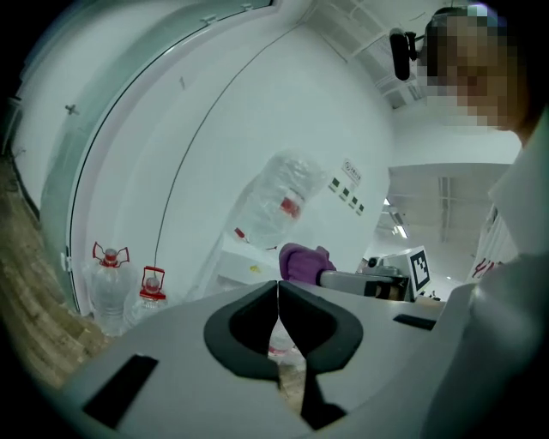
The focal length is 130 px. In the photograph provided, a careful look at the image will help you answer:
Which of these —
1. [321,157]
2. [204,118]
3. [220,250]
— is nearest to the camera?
[220,250]

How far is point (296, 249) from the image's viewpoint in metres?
0.173

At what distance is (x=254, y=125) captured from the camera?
643mm

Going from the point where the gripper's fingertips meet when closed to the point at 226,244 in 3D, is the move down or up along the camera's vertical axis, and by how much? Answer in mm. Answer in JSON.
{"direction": "down", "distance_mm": 48}

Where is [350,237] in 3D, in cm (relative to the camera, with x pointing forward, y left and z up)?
(107.2, -67.5, -17.5)

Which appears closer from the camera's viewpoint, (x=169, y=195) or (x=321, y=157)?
(x=169, y=195)

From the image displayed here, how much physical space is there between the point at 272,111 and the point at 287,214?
0.659 m

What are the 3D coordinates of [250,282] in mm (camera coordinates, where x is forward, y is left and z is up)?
(476, 102, -253)

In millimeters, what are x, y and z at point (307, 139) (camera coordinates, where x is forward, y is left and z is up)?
(776, -212, 533)

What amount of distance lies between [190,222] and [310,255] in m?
0.661

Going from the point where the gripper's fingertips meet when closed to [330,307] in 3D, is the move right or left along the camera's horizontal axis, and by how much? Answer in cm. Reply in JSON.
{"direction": "right", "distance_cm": 2.3}

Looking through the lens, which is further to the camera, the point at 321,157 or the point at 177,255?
the point at 321,157

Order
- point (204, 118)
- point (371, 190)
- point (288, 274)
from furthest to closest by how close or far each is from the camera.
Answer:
point (371, 190) > point (204, 118) > point (288, 274)

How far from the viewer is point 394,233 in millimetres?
4234

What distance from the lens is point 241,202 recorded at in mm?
691

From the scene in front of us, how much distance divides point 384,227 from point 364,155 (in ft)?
16.747

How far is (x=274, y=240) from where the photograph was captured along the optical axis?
1.876ft

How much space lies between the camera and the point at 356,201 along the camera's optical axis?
1036 millimetres

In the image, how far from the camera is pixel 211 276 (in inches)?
16.66

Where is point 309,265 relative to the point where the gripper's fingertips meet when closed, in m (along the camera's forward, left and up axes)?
(0.050, -0.035, -0.008)

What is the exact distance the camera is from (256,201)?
20.22 inches

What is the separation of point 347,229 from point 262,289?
1.145 m

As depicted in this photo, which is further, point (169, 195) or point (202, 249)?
point (202, 249)

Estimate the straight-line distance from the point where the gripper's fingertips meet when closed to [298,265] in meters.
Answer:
0.056

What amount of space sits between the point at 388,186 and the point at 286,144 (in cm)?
136.1

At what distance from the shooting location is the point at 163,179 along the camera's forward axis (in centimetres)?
51.7

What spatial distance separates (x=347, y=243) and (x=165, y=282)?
1393mm
